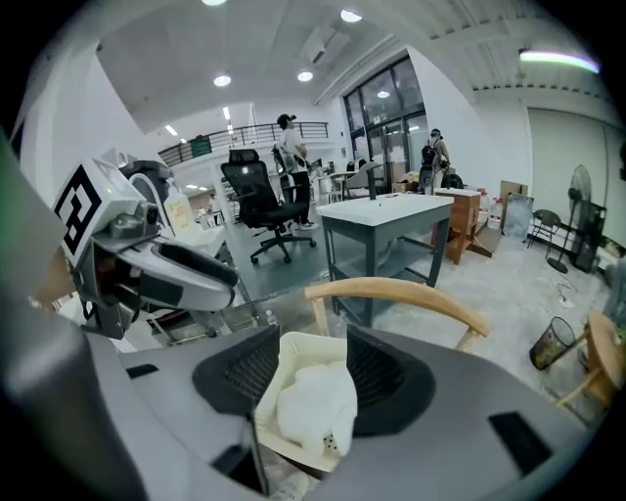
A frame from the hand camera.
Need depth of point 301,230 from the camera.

~216.8 cm

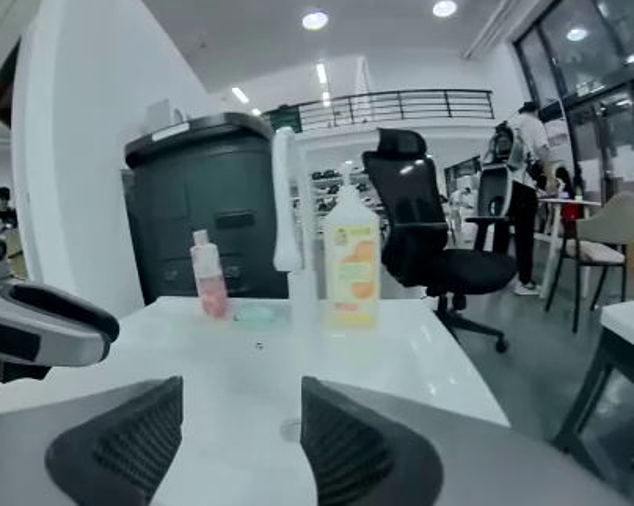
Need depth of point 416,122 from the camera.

~526.3 cm

